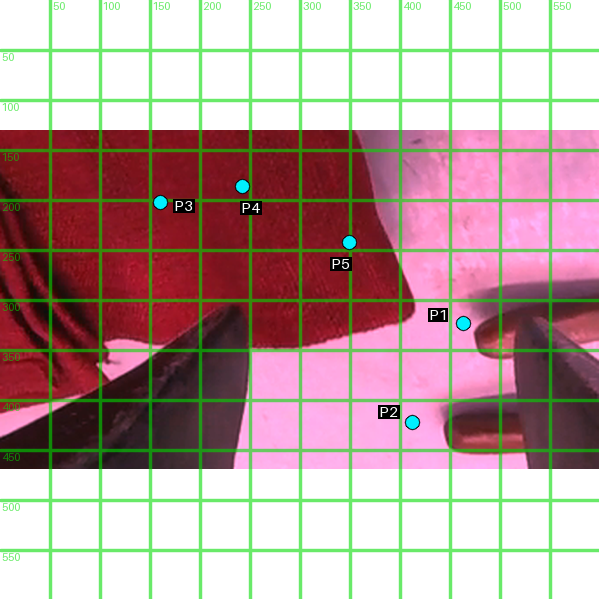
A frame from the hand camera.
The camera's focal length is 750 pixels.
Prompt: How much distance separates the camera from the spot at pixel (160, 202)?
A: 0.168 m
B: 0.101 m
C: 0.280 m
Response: A: 0.168 m

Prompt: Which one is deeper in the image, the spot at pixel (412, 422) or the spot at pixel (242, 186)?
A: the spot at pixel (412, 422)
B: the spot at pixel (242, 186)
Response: A: the spot at pixel (412, 422)

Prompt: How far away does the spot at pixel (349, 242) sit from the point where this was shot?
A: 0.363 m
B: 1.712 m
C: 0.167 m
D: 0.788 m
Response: C: 0.167 m

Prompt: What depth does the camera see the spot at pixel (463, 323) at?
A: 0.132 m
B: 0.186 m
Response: B: 0.186 m

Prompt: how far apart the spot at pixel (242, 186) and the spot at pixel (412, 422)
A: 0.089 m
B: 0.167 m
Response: A: 0.089 m

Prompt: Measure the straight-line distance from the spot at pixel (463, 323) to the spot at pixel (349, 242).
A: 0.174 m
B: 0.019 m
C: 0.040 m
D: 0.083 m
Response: C: 0.040 m

